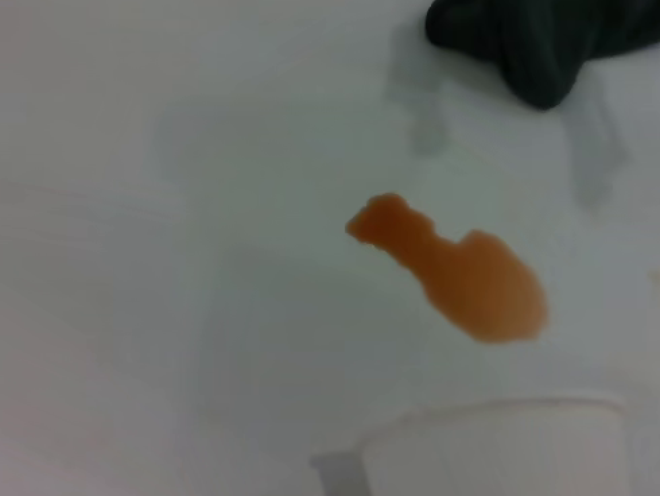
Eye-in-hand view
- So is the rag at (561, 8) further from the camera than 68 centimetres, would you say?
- no
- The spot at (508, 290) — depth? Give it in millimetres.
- That's 304 millimetres.
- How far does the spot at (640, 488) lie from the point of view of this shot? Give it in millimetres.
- Roughly 270 millimetres.
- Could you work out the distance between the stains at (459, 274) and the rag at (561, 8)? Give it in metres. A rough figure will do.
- Roughly 0.13 metres.
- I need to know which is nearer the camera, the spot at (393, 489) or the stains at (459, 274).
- I'd say the spot at (393, 489).
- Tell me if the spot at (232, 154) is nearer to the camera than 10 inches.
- no
